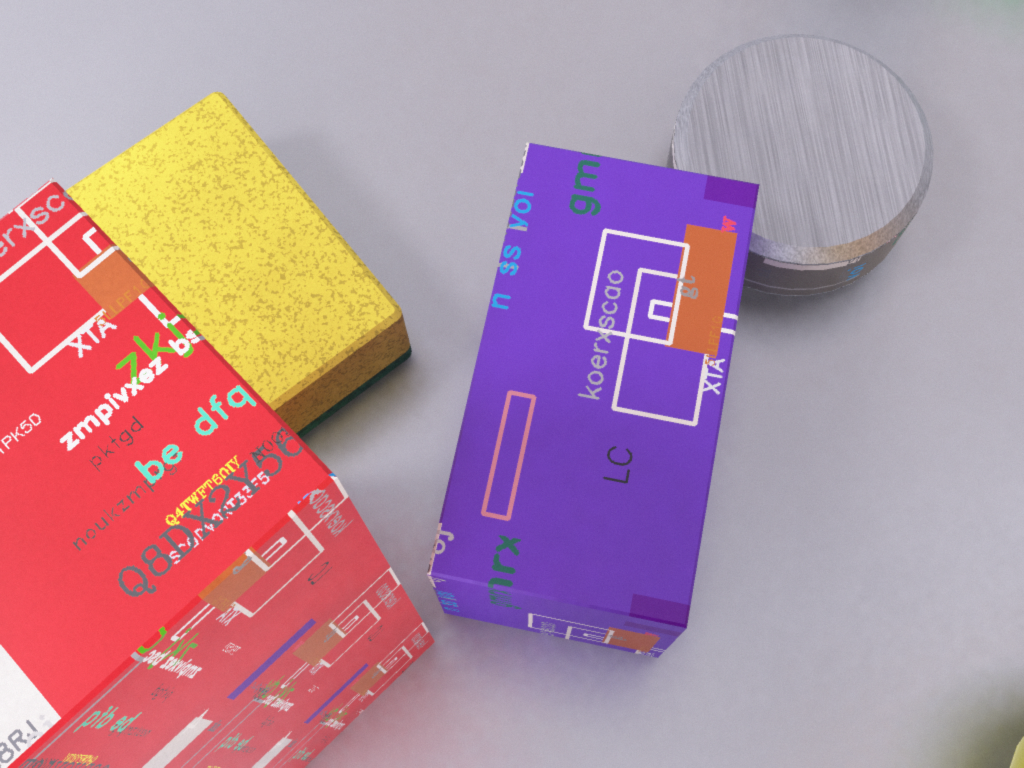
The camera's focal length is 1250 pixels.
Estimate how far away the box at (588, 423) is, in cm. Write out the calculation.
Physical span ≈ 14.1 cm
Edges: (550, 634), (636, 162)
Span in the image = sqrt((636 - 550)^2 + (634 - 162)^2) = 480 px
Distance from the camera = focal length * physical span / span in the image = 1250 * 14.1 / 480 = 36.7 cm
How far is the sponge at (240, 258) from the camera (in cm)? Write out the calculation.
Physical span ≈ 10.8 cm
Edges: (142, 139), (355, 397)
Span in the image = sqrt((355 - 142)^2 + (397 - 139)^2) = 335 px
Distance from the camera = focal length * physical span / span in the image = 1250 * 10.8 / 335 = 40.3 cm
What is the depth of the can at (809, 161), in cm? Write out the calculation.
Physical span ≈ 8.6 cm
Edges: (736, 47), (876, 264)
Span in the image = sqrt((876 - 736)^2 + (264 - 47)^2) = 258 px
Distance from the camera = focal length * physical span / span in the image = 1250 * 8.6 / 258 = 41.7 cm
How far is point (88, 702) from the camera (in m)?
0.179
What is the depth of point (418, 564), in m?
0.401
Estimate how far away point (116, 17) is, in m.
0.466
